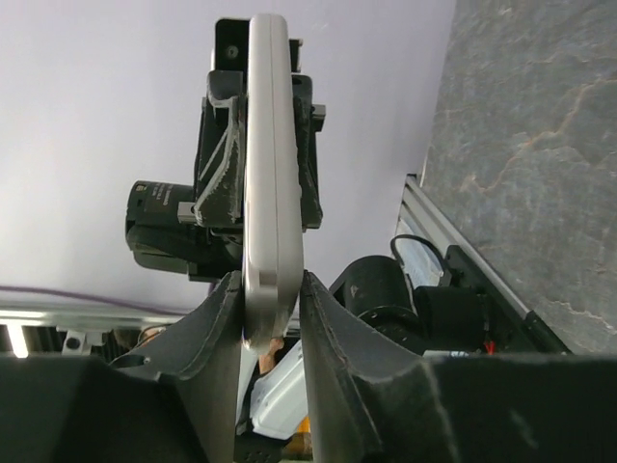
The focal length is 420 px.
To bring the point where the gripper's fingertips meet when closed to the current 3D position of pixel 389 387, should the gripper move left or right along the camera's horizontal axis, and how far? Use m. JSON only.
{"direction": "right", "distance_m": 0.022}

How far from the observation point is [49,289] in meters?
0.719

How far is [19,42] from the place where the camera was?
0.546 metres

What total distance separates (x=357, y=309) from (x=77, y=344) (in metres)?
0.620

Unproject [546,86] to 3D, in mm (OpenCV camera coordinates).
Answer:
(192, -118, 352)

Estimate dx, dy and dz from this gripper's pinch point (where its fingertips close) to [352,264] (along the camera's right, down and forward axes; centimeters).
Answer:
(5.5, 1.5, 26.2)

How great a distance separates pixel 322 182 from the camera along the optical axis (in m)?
0.675

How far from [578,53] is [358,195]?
0.398 m

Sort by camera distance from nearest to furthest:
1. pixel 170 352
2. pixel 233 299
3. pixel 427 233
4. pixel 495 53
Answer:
pixel 170 352, pixel 233 299, pixel 495 53, pixel 427 233

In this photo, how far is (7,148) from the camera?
606 mm

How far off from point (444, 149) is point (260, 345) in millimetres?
469

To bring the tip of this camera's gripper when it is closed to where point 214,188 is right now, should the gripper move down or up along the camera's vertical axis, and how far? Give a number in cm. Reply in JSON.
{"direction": "up", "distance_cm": 3.8}

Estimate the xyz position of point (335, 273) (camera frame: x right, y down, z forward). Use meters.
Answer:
(0.048, 0.075, 0.753)

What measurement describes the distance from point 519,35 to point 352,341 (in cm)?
40.9

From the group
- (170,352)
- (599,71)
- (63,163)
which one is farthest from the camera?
(63,163)

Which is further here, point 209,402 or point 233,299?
point 233,299

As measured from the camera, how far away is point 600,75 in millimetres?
296

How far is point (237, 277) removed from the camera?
134mm

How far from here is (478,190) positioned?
453mm

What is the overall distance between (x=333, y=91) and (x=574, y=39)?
0.336 m

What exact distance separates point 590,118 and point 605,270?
105mm

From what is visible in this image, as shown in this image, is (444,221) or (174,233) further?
(444,221)

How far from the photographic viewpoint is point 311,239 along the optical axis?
0.719m

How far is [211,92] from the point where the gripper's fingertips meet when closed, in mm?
132

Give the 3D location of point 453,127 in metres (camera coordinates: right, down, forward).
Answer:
(0.175, -0.126, 0.519)

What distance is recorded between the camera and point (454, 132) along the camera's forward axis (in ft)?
1.703

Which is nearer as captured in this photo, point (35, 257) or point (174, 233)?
point (174, 233)
